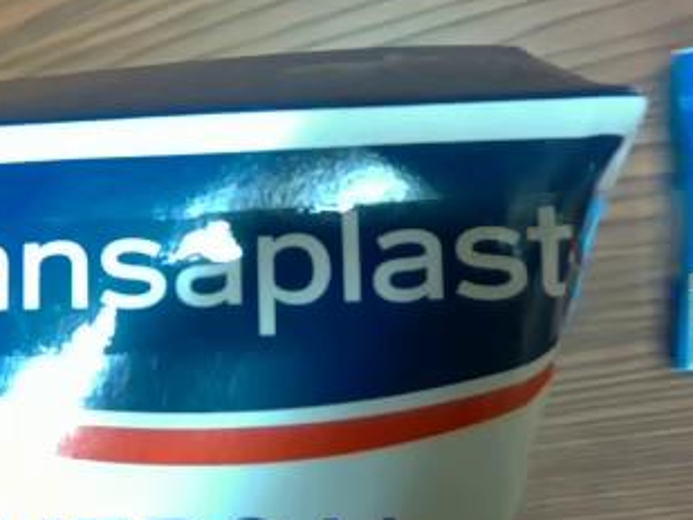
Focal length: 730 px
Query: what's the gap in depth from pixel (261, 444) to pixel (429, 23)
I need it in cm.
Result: 24.3
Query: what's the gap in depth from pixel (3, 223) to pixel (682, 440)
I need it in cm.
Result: 24.7
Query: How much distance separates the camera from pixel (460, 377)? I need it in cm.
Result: 6.2
